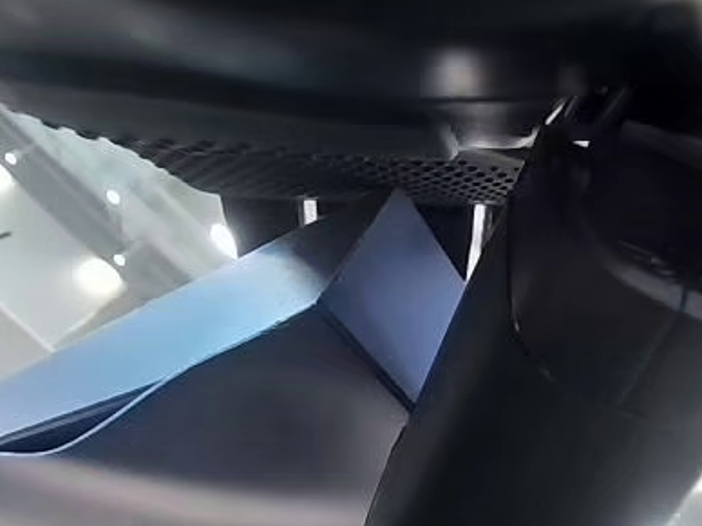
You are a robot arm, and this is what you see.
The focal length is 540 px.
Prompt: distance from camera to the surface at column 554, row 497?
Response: 5.8 cm

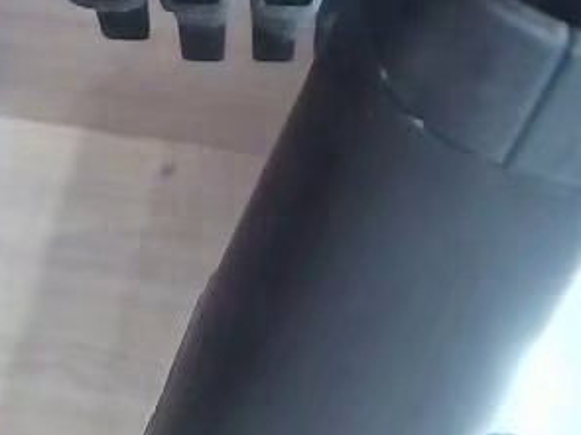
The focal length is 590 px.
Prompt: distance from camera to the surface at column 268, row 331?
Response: 5.9 cm

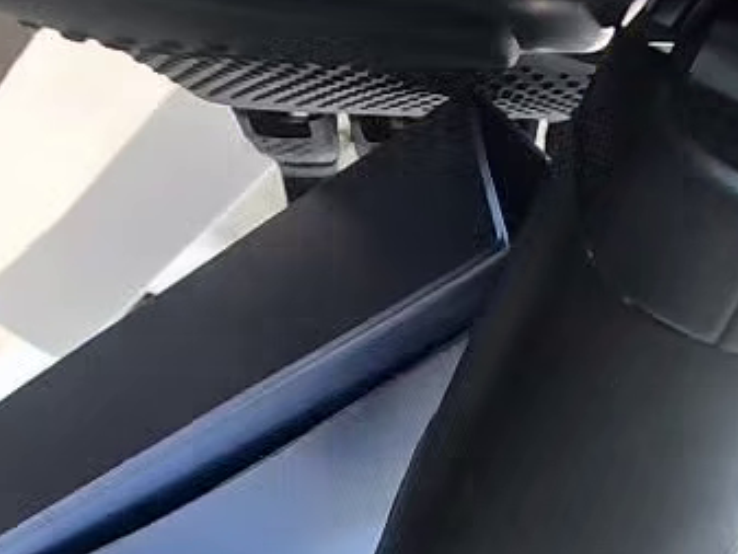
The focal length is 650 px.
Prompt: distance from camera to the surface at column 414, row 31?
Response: 6.1 cm

